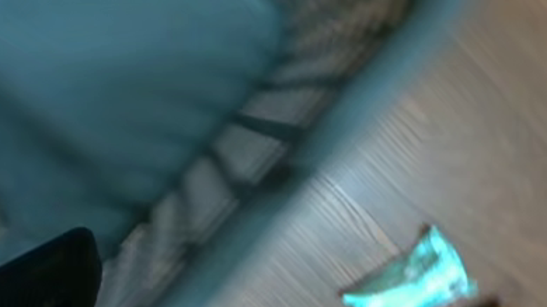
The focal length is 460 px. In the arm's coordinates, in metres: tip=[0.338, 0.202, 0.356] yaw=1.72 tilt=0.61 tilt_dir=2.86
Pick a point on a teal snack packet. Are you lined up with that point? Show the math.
Teal snack packet: pixel (396, 297)
Spot straight below the gripper: (267, 198)
Offset right in the image ≈ 0.164 m
Offset up in the image ≈ -0.133 m
Image right, in the arm's axes = (cos(yaw), sin(yaw)) = (cos(1.72), sin(1.72)) = (-0.149, 0.989)
Image up, in the arm's axes = (-sin(yaw), cos(yaw)) = (-0.989, -0.149)
Move = offset right * image right + offset up * image up = 0.164 * (-0.149, 0.989) + (-0.133) * (-0.989, -0.149) = (0.107, 0.182) m
Target = tip + move = (0.338, 0.202) + (0.107, 0.182) = (0.445, 0.384) m
Length of the move = sqrt(0.107^2 + 0.182^2) = 0.211 m
Lined up (within 0.02 m)? 0.211 >= 0.02, so no
